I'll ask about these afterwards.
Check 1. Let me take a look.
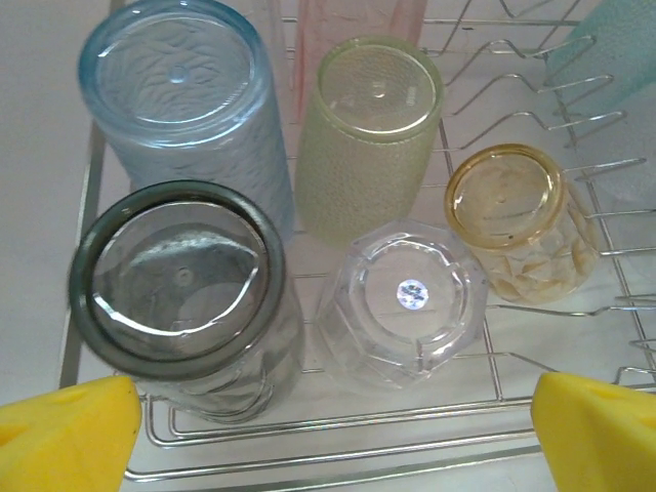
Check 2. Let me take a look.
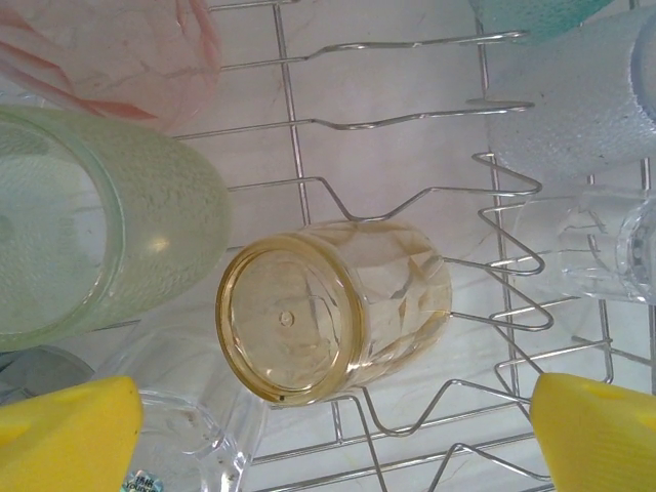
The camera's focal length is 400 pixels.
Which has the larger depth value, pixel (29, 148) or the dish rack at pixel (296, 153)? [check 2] The dish rack at pixel (296, 153)
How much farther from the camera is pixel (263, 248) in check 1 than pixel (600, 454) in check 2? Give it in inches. 1.9 inches
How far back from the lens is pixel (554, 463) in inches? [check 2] About 3.4 inches
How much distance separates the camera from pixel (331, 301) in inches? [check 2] About 4.9 inches
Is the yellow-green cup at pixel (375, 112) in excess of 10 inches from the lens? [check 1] No
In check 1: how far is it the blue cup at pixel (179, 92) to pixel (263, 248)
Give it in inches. About 2.6 inches
